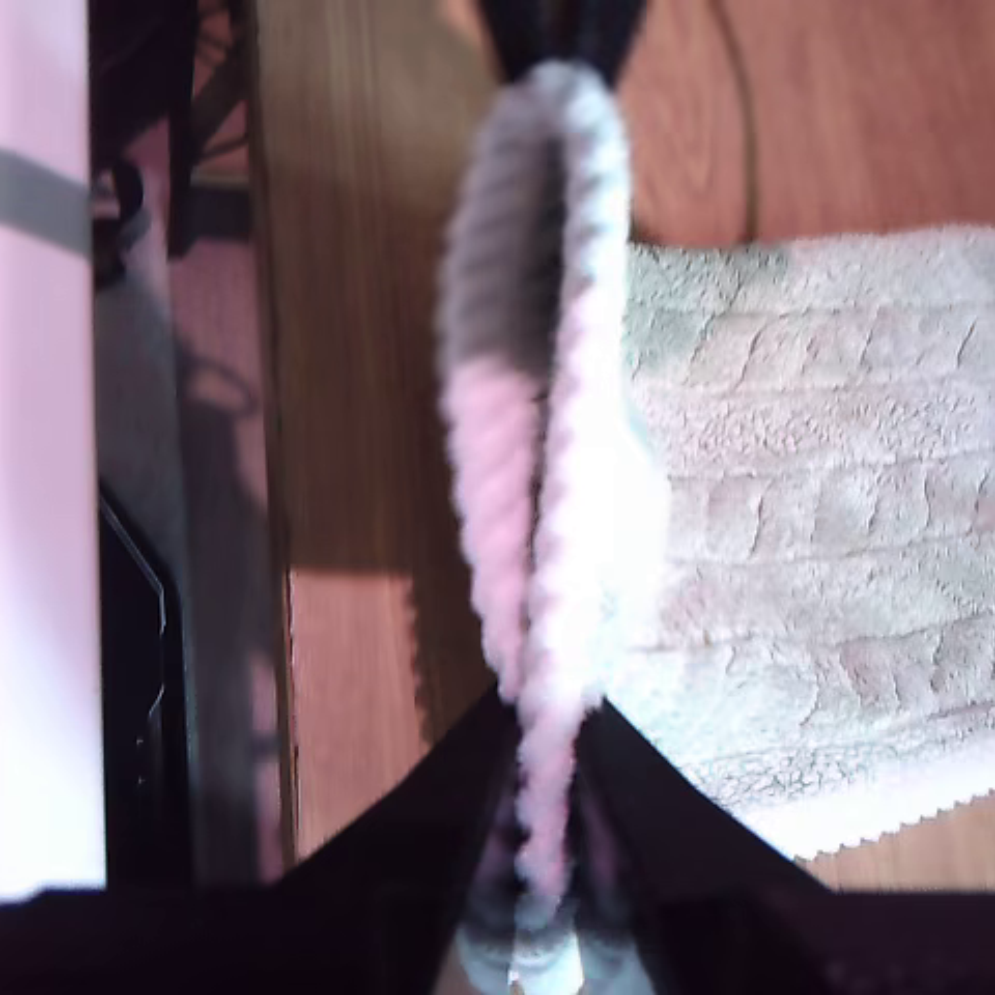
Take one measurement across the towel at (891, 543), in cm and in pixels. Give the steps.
Real size ≈ 15.6 cm
Endpoints: (891, 237), (891, 830)
Apparent size = 830 - 237 = 593 px
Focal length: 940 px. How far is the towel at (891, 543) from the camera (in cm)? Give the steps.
Distance from the camera = focal length · real size / apparent size = 940 · 15.6 / 593 = 24.7 cm
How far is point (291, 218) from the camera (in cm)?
20.6
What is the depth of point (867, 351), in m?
0.249
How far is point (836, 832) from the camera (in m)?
0.208
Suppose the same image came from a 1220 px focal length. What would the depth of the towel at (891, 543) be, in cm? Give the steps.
Distance from the camera = focal length · real size / apparent size = 1220 · 15.6 / 593 = 32.1 cm
